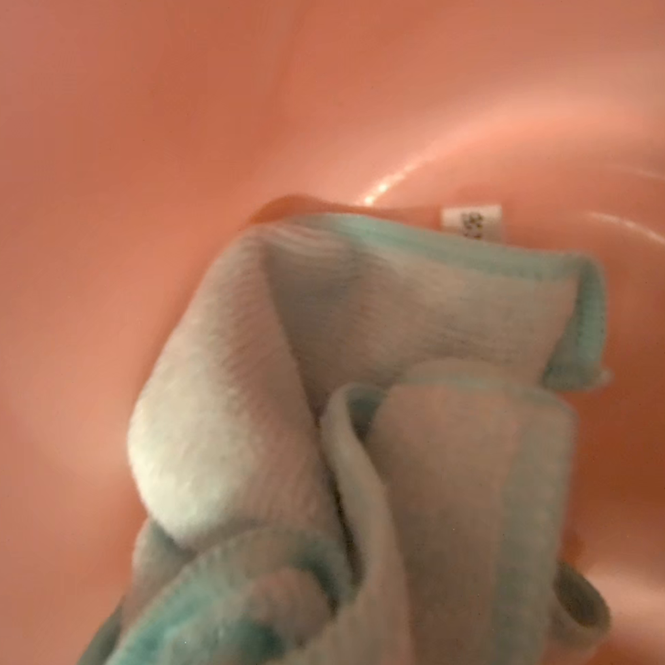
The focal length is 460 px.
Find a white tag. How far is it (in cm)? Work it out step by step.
Position in the image: (472, 222)
Endpoints: (441, 223), (502, 223)
Size in pixels = 502 - 441 = 61 px
Physical size ≈ 1.3 cm
Depth = focal length × physical size / size in pixels = 460 × 1.3 / 61 = 9.8 cm
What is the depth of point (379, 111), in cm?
10.0
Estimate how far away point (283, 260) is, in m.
0.092
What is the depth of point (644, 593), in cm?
11.0
